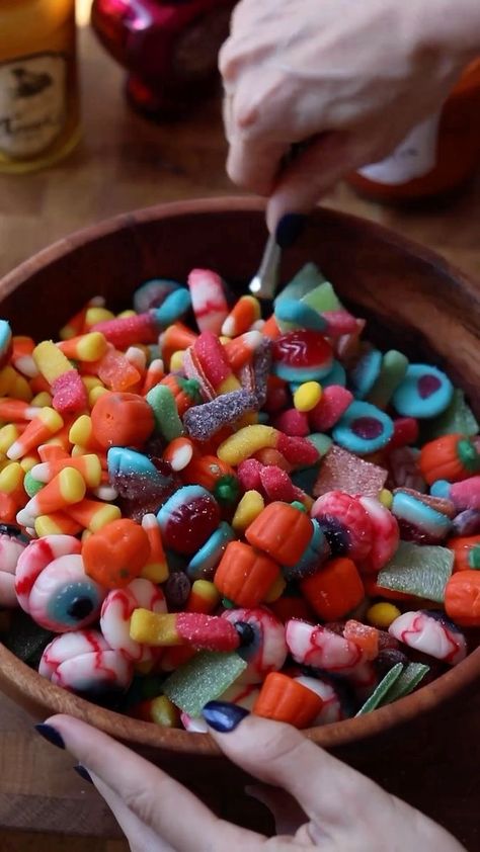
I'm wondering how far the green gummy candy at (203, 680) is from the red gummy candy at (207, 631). 21mm
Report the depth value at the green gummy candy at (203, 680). 560mm
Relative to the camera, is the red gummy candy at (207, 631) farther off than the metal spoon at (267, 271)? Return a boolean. false
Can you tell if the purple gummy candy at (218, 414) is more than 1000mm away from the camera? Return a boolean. false
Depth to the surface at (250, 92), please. 598mm
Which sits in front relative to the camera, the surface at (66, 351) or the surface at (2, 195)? the surface at (66, 351)
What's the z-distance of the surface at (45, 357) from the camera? 633mm
